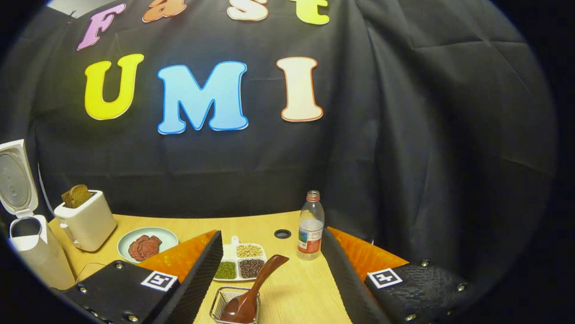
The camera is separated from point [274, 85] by 70.8 cm.
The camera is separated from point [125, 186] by 61.8 cm.
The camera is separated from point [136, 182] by 63.3 cm.
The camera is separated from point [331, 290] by 34.7 cm.
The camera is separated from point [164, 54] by 56.2 cm.
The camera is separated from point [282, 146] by 75.7 cm.
